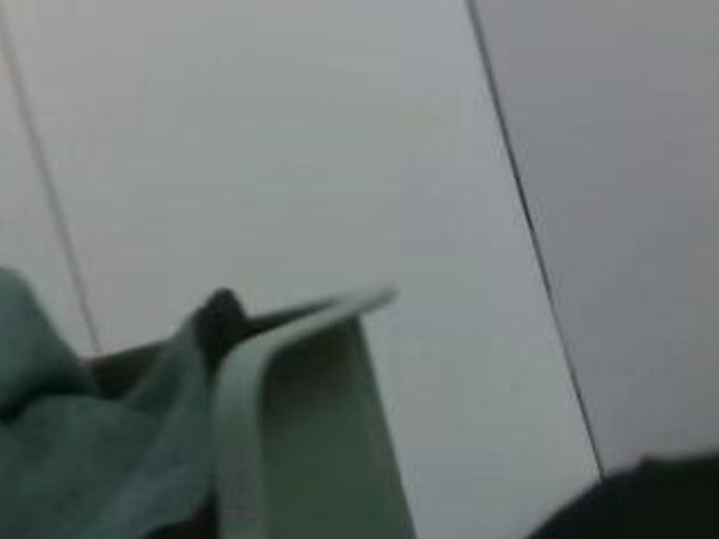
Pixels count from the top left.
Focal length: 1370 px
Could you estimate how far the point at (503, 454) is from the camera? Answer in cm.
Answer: about 76.0cm
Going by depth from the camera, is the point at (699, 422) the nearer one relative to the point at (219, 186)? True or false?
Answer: false
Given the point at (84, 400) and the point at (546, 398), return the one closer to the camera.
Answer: the point at (84, 400)
